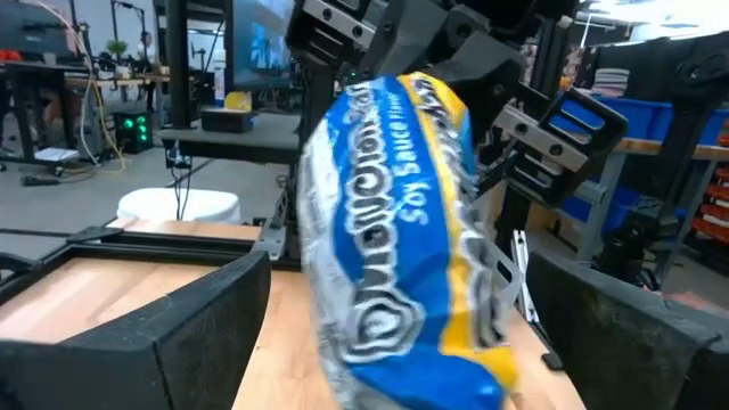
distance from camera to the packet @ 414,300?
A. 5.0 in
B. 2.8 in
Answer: B
